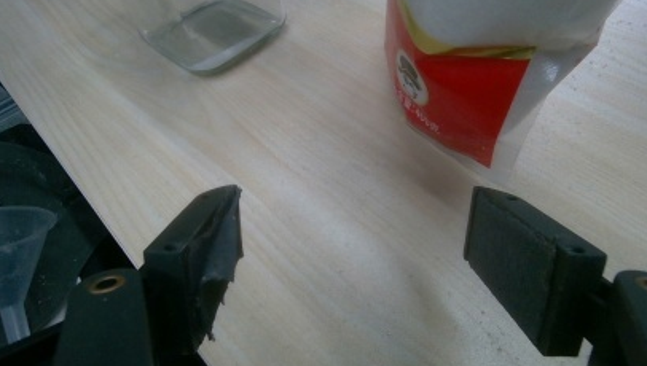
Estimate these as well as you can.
Operator: closer to camera: the bag at pixel (477,64) or pixel (161,145)? (Use 'can't see it' if it's out of view.)
Robot: The bag at pixel (477,64)
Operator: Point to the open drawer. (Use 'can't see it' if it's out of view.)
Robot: can't see it
Operator: Tell me the distance from the viewpoint to pixel (51,131).
Robot: 177 mm
